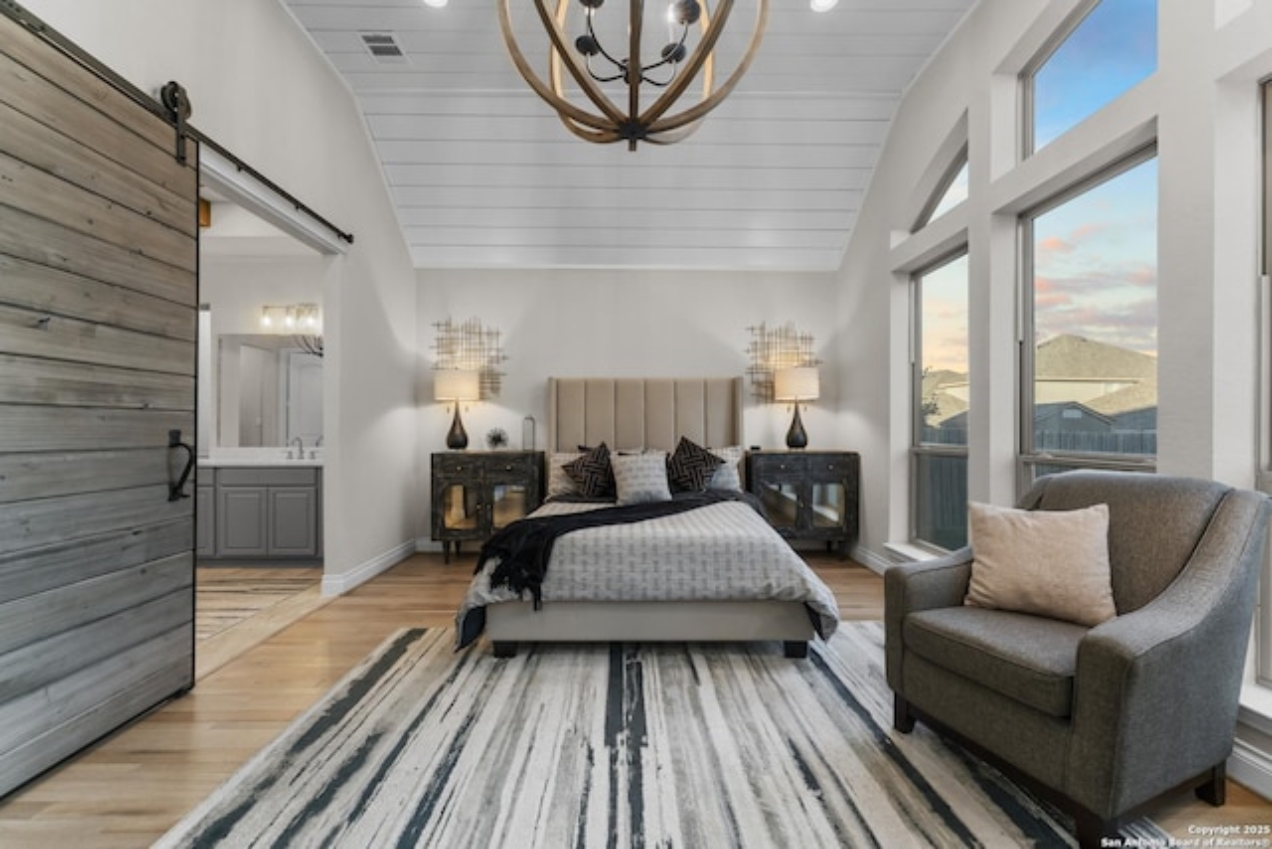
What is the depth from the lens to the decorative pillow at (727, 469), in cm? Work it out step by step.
Edge pixels: (730, 446), (730, 490)
Real size parallel to the image plane ≈ 33.6 cm
Size in pixels = 490 − 446 = 44 px
Focal length ≈ 580 px
Distance = focal length × real size / size in pixels = 580 × 33.6 / 44 = 442.9 cm
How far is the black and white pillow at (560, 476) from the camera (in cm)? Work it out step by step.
Edge pixels: (563, 451), (563, 495)
Real size parallel to the image plane ≈ 33.5 cm
Size in pixels = 495 − 451 = 44 px
Distance = focal length × real size / size in pixels = 580 × 33.5 / 44 = 441.6 cm
